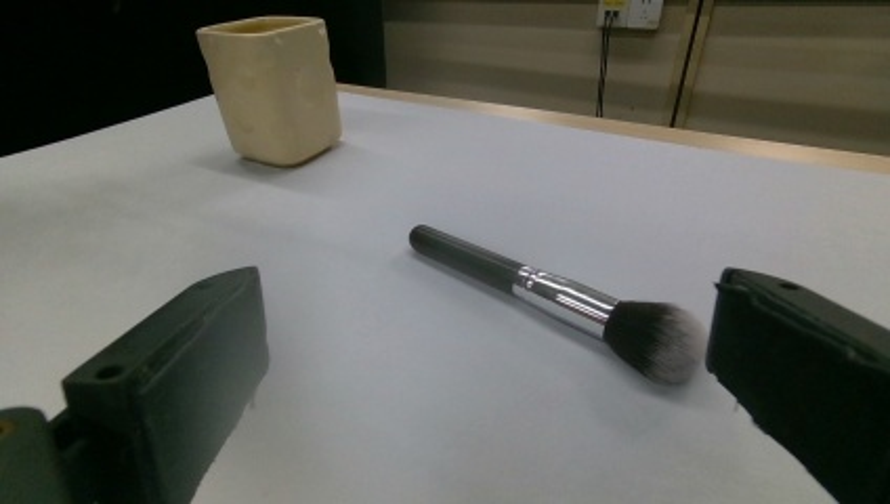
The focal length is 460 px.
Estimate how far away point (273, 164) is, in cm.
39.4
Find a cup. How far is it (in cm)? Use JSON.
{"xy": [273, 89], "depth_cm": 35.2}
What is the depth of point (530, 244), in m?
0.281
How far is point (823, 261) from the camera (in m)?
0.251
